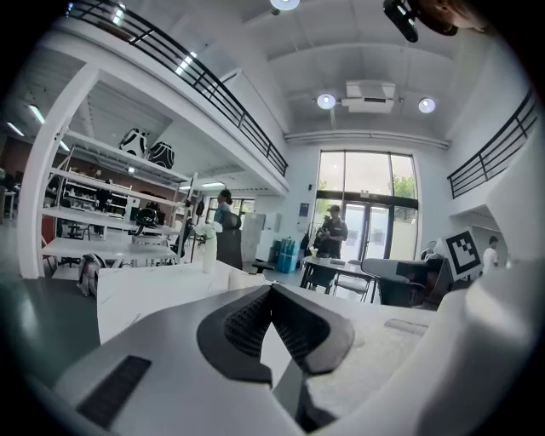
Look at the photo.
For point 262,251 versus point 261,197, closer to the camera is point 262,251.
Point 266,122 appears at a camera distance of 3.61 meters.
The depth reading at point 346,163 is 4.14 meters.
